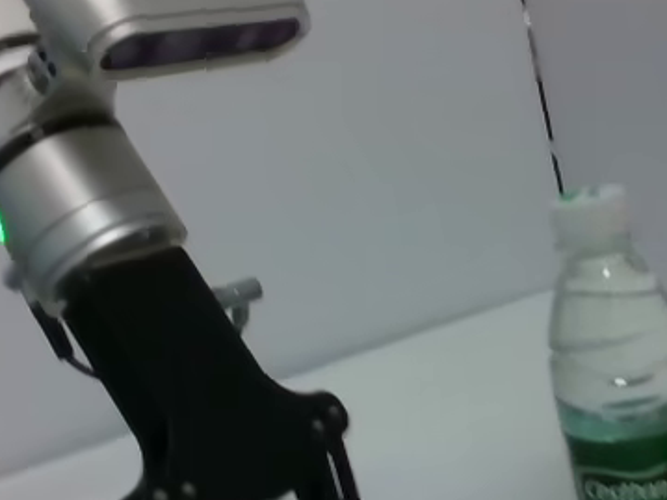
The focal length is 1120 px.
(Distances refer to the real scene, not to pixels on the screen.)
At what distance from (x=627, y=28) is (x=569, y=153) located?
6.25 inches

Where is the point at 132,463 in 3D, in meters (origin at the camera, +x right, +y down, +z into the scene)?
(-0.147, 0.157, 0.829)

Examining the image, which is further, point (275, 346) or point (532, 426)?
point (275, 346)

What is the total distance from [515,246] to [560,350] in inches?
21.56

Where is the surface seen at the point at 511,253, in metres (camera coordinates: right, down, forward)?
(0.160, 0.003, 1.002)

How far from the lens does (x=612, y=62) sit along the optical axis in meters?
0.872

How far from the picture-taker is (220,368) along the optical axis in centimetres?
38.5

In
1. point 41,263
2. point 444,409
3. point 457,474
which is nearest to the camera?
point 41,263

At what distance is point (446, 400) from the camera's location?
0.793 metres

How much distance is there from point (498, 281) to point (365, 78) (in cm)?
21.8

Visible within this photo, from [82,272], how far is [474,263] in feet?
2.110

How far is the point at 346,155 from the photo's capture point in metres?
0.941

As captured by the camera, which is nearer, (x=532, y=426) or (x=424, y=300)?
(x=532, y=426)

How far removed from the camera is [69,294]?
387 mm

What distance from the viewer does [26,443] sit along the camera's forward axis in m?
0.891

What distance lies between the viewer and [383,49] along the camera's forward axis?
0.938m

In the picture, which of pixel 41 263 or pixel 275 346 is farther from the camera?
pixel 275 346

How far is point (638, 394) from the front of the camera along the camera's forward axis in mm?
444

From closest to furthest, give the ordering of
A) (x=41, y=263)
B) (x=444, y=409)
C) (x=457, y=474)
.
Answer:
1. (x=41, y=263)
2. (x=457, y=474)
3. (x=444, y=409)

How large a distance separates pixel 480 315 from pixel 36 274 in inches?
25.30

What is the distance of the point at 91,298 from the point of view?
38.2 cm

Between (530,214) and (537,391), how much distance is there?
10.78 inches

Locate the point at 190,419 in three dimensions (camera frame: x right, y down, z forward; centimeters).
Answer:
(-4.7, 5.6, 37.3)
